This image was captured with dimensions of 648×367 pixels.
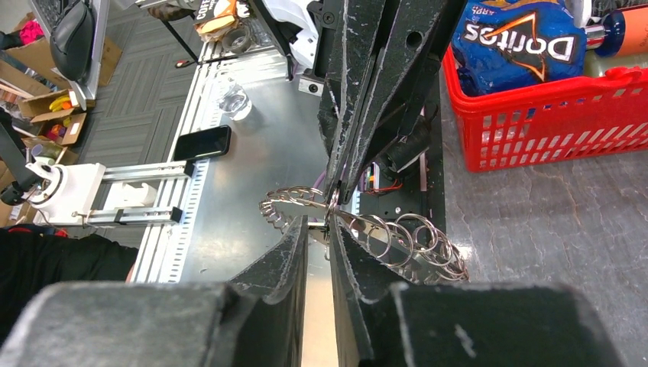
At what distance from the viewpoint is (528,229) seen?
0.489m

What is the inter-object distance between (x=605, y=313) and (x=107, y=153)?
2.535 meters

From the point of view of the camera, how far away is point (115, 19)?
9.662 ft

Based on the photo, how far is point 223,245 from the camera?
64.4cm

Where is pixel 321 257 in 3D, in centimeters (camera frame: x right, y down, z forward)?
(-0.2, 12.7, 57.5)

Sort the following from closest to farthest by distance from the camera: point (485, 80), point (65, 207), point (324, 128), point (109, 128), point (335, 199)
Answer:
point (335, 199) < point (324, 128) < point (485, 80) < point (65, 207) < point (109, 128)

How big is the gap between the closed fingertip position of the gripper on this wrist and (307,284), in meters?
0.442

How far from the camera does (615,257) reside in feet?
1.451

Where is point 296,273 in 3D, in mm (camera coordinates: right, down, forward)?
(-7, 24, 87)

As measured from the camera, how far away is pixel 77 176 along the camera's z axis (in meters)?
0.768

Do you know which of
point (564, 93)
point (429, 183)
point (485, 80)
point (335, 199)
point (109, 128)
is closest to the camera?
point (335, 199)

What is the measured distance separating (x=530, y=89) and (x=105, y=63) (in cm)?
302.9

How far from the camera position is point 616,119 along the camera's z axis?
0.388 m

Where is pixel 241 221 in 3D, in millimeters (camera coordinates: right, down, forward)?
(-160, 74, 653)

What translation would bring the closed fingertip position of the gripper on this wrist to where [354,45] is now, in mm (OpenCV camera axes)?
(17, -83, 5)

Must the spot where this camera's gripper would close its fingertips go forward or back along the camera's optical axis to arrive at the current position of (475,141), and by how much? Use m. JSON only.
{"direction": "forward", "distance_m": 0.283}

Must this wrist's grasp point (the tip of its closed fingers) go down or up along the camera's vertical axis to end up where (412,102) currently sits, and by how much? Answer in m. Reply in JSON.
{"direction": "up", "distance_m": 0.067}

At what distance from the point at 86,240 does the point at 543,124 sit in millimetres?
1000

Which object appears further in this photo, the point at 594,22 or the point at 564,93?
the point at 594,22

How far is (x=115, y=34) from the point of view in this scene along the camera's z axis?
2812 millimetres

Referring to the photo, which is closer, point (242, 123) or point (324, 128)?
point (324, 128)

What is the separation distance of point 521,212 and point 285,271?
0.521 m

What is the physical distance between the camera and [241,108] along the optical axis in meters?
0.752

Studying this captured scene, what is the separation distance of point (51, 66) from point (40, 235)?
2200 millimetres

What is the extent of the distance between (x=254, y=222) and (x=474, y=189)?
1.319ft

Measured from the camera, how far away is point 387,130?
0.648 ft
